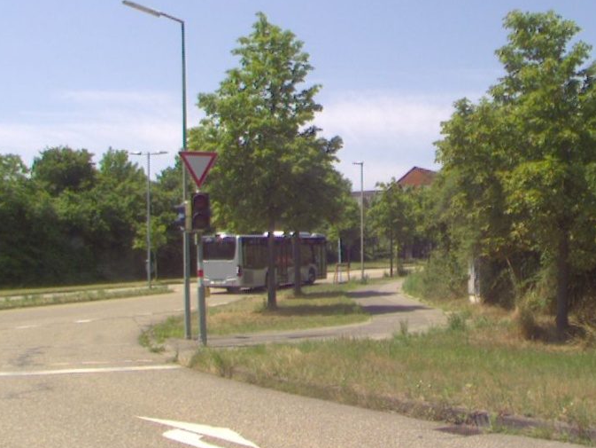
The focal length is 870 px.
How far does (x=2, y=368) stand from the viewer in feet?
49.4

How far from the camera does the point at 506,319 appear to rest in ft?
66.8

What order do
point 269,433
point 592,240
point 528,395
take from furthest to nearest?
1. point 592,240
2. point 528,395
3. point 269,433

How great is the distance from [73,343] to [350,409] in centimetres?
1177

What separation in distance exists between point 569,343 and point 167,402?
9.17 metres

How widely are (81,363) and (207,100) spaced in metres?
13.6

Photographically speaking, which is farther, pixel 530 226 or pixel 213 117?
pixel 213 117

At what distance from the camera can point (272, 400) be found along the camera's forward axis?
10.8 meters

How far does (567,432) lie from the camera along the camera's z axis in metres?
7.91

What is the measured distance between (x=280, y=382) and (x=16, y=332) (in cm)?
1416

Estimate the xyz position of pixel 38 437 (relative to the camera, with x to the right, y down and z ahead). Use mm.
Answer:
(-2380, 1901, 8135)

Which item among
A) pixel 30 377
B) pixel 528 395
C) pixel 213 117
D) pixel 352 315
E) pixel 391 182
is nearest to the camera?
pixel 528 395

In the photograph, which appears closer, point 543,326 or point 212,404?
point 212,404

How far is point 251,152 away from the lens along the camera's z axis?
95.8ft

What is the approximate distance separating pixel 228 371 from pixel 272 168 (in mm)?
13804

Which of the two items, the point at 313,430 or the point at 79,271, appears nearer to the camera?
the point at 313,430

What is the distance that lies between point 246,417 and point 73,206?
65.4 m

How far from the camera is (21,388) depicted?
1238cm

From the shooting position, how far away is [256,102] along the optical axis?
27391 mm

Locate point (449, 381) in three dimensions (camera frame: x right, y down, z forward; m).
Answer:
(1.90, 1.90, 10.71)

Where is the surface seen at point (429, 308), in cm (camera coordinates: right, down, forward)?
(432, 265, 2818)

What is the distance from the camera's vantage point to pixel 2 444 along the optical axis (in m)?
7.82

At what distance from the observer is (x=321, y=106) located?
1129 inches
